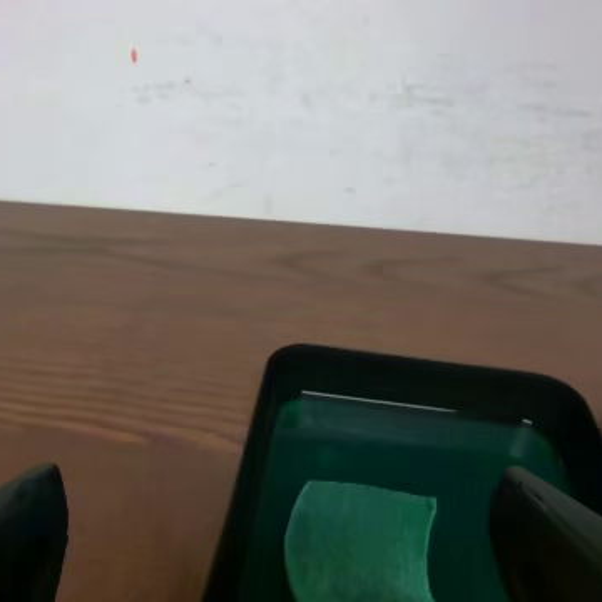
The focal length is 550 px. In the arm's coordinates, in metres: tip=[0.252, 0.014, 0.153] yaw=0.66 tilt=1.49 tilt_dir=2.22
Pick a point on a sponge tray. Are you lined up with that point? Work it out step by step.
Sponge tray: at (410, 402)
Spot straight below the gripper: below the image
Error right in the image ≈ 0.094 m
Error up in the image ≈ 0.204 m
Image right, in the arm's axes = (cos(yaw), sin(yaw)) = (cos(0.66), sin(0.66)) = (0.790, 0.613)
Image up, in the arm's axes = (-sin(yaw), cos(yaw)) = (-0.613, 0.790)
Move = error right × image right + error up × image up = 0.094 × (0.790, 0.613) + 0.204 × (-0.613, 0.790) = (-0.051, 0.219) m
Target = tip + move = (0.252, 0.014) + (-0.051, 0.219) = (0.201, 0.233) m
Distance to move = √((-0.051)² + 0.219²) = 0.225 m
Lined up (within 0.02 m)? 0.225 ≥ 0.02, so no
